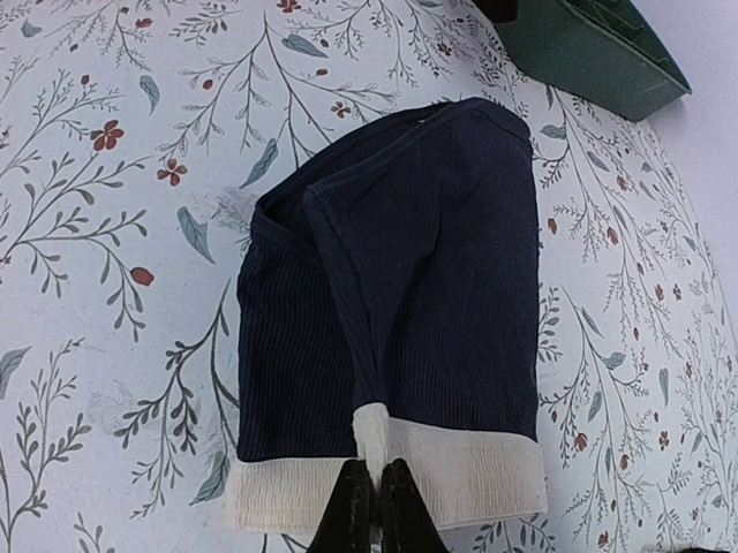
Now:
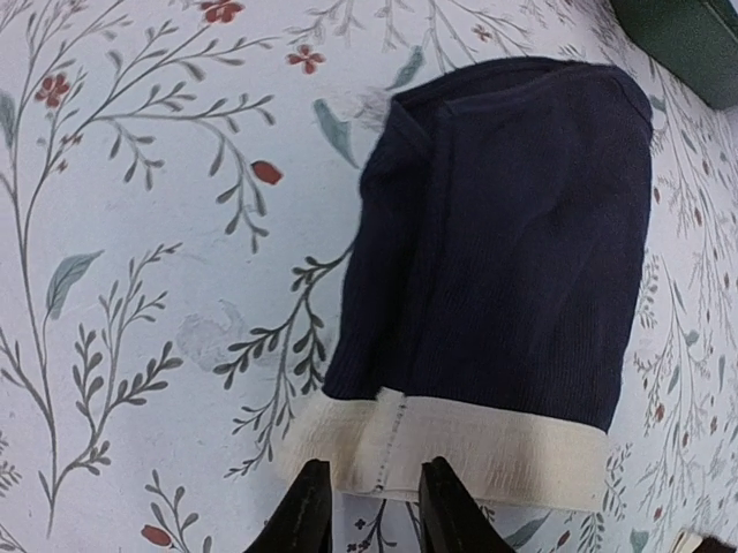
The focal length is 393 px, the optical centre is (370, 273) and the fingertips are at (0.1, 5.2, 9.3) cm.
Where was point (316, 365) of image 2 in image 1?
[190, 428]
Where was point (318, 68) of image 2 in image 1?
[182, 179]
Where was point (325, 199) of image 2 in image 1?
[188, 293]
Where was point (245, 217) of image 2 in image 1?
[127, 314]
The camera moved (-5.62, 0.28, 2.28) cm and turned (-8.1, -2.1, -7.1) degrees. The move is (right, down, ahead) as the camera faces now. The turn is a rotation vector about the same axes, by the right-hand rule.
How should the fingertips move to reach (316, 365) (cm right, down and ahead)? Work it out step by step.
In image 1: (190, 428)
Lens distortion: too large to triangulate
Depth by eye ≈ 12.7 cm
Right of the camera = (x - centre x) * depth / focal length = (316 - 370) * 12.7 / 393 = -1.7 cm
Down from the camera = (y - centre y) * depth / focal length = (365 - 273) * 12.7 / 393 = 3.0 cm
Offset = (right, down, depth) - fingertips = (-1.7, 3.0, 12.7) - (0.1, 5.2, 9.3) = (-1.8, -2.2, 3.4) cm
Would the fingertips close on that exact spot? no
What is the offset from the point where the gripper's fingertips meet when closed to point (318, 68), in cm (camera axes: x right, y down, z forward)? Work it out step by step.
In image 1: (182, 179)
Lens distortion: too large to triangulate
Depth by eye ≈ 14.3 cm
Right of the camera ≈ -2.1 cm
Down from the camera ≈ -8.3 cm
Offset = (right, down, depth) - fingertips = (-2.1, -8.3, 14.3) - (0.1, 5.2, 9.3) = (-2.2, -13.5, 5.0) cm
Would the fingertips close on that exact spot? no
